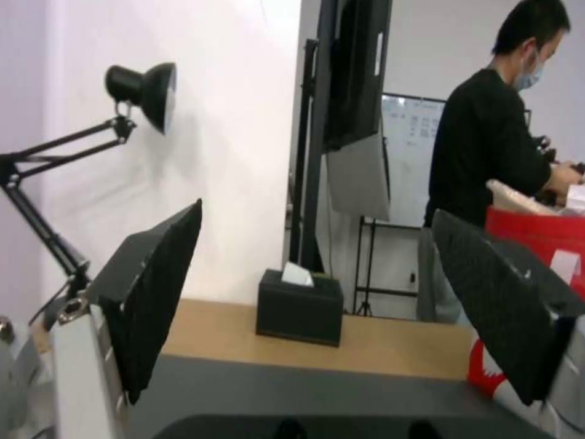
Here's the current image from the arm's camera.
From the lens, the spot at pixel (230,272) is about 34 inches away.
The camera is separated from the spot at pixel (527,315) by 3 inches.
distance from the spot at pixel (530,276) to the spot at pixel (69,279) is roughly 32 inches
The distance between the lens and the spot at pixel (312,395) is 21 inches.
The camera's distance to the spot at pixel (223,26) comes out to 32 inches.
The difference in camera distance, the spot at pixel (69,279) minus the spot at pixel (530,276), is 22 inches.
